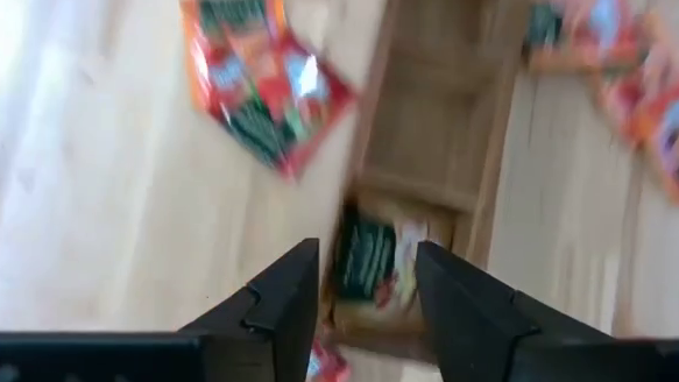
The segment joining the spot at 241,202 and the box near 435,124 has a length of 13 centimetres.
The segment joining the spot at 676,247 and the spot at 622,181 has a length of 6 centimetres.
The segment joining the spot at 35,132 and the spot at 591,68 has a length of 37 centimetres.
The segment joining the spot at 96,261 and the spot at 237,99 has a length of 13 centimetres.
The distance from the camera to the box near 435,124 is 24 centimetres.
